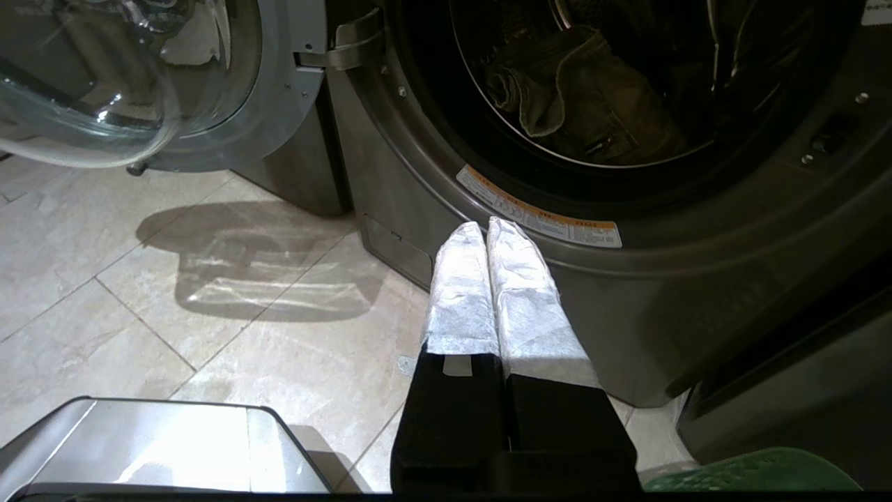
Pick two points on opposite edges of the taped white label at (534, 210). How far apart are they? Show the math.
Physical size: about 23.3 cm
Opposite edges: (457, 180), (622, 245)
Size in the image = sqrt((622 - 457)^2 + (245 - 180)^2) = 177 px
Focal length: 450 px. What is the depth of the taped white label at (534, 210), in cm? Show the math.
Distance from the camera = focal length * physical size / size in the image = 450 * 23.3 / 177 = 59.2 cm
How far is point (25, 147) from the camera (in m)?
0.470
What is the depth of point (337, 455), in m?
0.710
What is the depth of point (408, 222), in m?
0.734
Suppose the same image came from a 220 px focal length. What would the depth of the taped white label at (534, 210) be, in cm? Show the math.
Distance from the camera = focal length * physical size / size in the image = 220 * 23.3 / 177 = 29.0 cm
